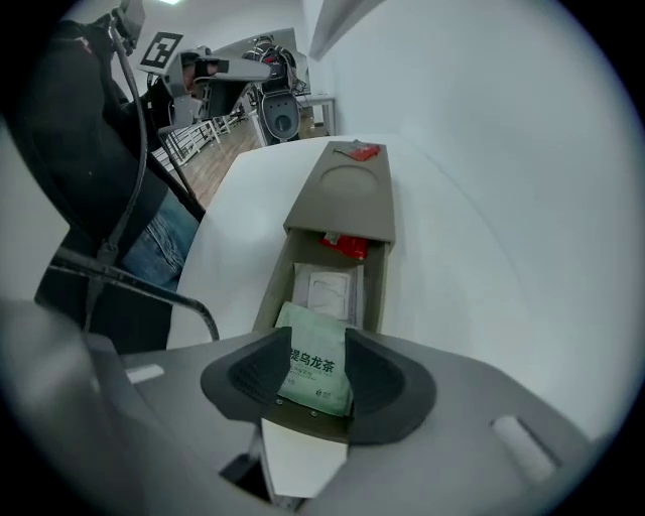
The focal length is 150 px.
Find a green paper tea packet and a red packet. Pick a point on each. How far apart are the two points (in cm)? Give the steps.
Green paper tea packet: pixel (313, 353), depth ≈ 14.2 cm
Red packet: pixel (343, 244), depth ≈ 20.7 cm
Gap in the image plane ≈ 12.2 cm
Depth gap = 20.7 − 14.2 = 6.5 cm
Straight-line distance = √(gap in the image plane² + depth gap²) = √(12.2² + 6.5²) = 13.8 cm
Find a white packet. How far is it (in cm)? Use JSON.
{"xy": [325, 292], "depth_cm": 17.8}
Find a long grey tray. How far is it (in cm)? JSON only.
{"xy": [348, 218], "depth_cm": 16.4}
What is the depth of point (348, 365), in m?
0.097
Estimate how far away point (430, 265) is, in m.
0.194
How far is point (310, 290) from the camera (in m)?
0.182
